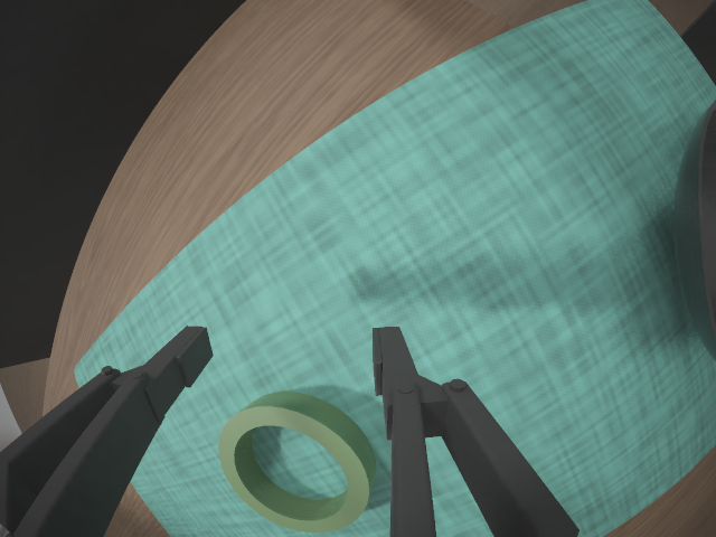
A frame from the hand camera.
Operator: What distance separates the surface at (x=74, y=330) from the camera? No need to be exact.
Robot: The depth is 24 cm.
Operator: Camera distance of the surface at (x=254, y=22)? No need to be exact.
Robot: 19 cm.
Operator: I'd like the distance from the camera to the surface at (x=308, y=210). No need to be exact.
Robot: I'd say 18 cm.
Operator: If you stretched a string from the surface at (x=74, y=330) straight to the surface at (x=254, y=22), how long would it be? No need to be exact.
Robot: About 35 cm.
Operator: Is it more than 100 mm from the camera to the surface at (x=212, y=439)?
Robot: yep
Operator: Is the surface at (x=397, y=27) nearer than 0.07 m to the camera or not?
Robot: nope
